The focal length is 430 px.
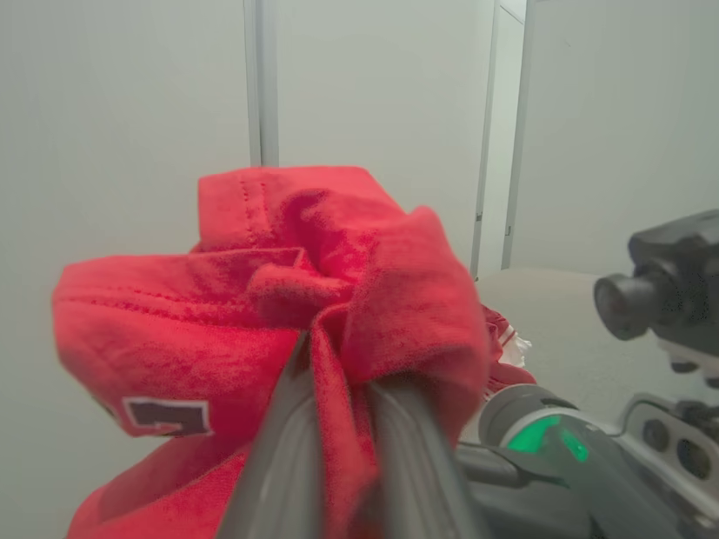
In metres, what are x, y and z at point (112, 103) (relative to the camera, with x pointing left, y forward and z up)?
(0.366, 0.627, 0.247)

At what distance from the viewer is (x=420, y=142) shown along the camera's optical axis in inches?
48.51

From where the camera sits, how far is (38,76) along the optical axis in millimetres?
548

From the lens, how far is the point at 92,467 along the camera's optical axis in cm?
68.3

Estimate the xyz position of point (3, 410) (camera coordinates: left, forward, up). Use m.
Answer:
(0.501, 0.572, -0.199)

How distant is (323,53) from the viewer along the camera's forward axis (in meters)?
0.910

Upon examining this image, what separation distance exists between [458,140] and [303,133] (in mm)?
636

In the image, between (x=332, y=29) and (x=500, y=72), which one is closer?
(x=332, y=29)

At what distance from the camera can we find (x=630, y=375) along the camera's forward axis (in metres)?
0.647

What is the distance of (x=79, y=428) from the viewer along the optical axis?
658mm

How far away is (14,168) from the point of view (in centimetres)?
54.3

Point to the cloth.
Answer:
(286,299)

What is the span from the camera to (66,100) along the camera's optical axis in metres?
0.579

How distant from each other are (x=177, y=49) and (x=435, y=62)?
75.7 cm

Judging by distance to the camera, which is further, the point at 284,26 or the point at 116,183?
the point at 284,26

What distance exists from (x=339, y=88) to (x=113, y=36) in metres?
0.475

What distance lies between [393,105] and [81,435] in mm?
983

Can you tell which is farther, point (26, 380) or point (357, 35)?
point (357, 35)
